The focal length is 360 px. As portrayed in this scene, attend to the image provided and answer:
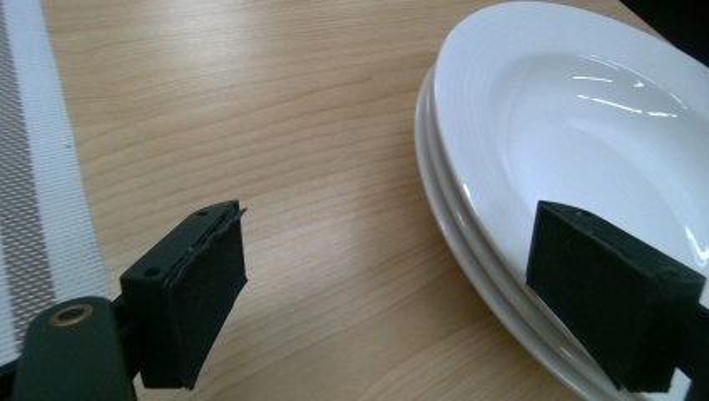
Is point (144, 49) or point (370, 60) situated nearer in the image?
point (144, 49)

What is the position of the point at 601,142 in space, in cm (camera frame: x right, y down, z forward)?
(13.6, -3.2, 19.9)

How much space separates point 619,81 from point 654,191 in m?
0.06

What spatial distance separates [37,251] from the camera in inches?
4.84

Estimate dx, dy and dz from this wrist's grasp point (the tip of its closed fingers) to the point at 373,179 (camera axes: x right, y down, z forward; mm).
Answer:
(0, -18, 63)

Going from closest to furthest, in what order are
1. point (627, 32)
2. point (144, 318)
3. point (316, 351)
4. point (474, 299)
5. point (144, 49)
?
1. point (144, 318)
2. point (316, 351)
3. point (474, 299)
4. point (144, 49)
5. point (627, 32)

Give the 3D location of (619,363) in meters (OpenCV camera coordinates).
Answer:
(0.049, 0.030, 0.067)

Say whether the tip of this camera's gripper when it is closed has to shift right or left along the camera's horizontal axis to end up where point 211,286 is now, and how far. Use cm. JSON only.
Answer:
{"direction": "left", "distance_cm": 4.1}

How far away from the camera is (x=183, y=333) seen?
0.222 feet

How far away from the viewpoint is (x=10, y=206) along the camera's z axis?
12.8 centimetres

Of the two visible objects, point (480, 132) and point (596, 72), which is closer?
point (480, 132)

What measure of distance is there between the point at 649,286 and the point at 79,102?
0.20 m

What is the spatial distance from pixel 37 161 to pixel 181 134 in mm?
52

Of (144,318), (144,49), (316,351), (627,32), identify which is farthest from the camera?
(627,32)

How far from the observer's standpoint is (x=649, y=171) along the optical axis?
0.646 feet

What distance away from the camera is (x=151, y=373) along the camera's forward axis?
68 mm

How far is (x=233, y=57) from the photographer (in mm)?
195

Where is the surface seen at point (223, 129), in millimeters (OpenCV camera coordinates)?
(-61, -33, 169)

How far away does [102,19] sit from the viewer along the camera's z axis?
186mm

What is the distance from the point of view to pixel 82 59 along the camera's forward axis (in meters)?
0.17

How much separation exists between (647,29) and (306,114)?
389 millimetres

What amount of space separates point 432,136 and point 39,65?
0.576ft

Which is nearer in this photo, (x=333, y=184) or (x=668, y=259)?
(x=668, y=259)

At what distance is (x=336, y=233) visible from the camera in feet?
0.52

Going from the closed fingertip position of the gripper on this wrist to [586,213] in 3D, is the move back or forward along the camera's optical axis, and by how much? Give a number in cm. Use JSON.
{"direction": "back", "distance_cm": 3.1}

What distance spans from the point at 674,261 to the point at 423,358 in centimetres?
9.4

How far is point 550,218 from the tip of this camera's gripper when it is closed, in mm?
47
